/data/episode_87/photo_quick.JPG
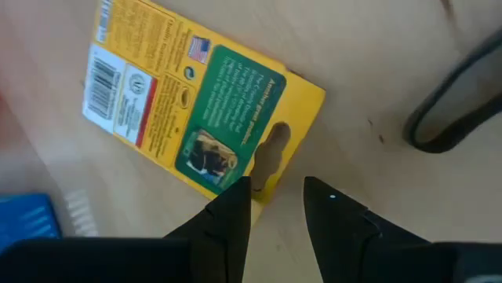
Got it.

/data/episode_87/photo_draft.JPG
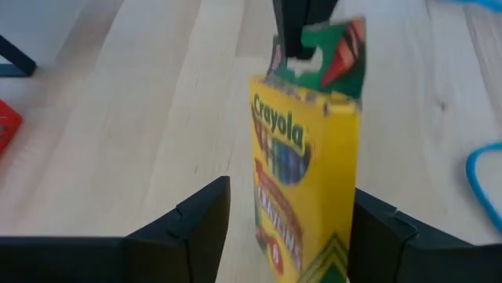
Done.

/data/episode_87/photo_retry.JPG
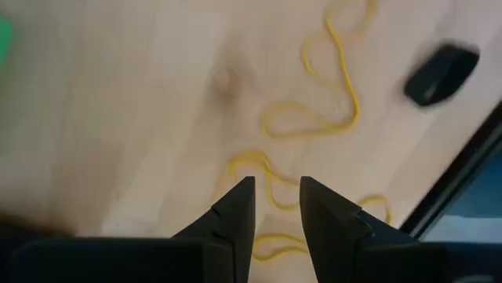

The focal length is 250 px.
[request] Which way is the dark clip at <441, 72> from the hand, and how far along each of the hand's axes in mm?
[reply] 128 millimetres right, 41 millimetres up and 97 millimetres forward
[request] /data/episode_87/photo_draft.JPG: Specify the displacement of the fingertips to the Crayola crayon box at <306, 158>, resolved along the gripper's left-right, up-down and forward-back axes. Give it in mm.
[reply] 5 millimetres right, 27 millimetres up and 30 millimetres back
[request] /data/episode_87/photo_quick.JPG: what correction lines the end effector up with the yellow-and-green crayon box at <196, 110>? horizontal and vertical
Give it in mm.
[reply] 36 millimetres left and 30 millimetres up
